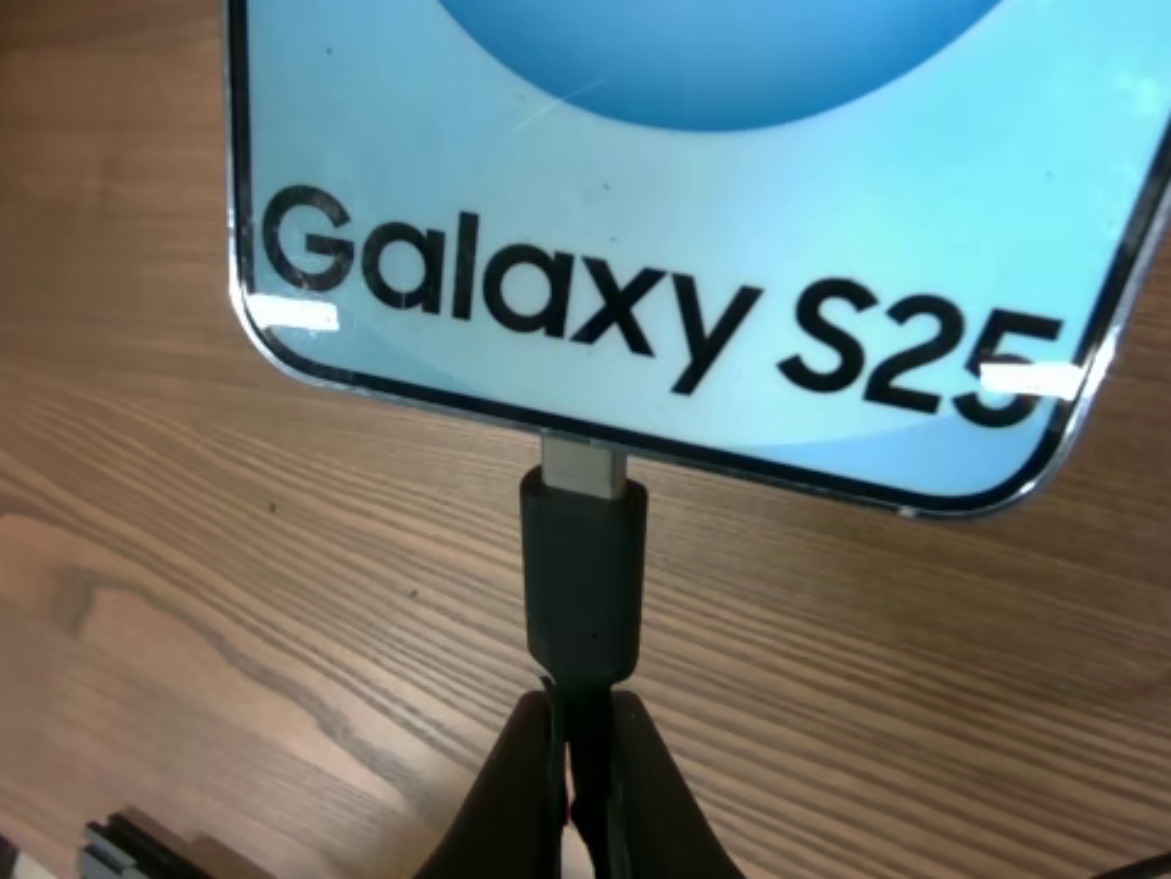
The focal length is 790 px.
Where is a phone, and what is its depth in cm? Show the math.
Position in the image: (740, 240)
Opposite edges: (232, 257), (1150, 257)
Apparent size = 1150 - 232 = 918 px
Real size ≈ 6.6 cm
Distance from the camera = focal length * real size / apparent size = 790 * 6.6 / 918 = 5.7 cm
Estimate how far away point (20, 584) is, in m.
0.52
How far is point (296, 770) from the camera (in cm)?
40.7
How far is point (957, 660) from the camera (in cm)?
27.8
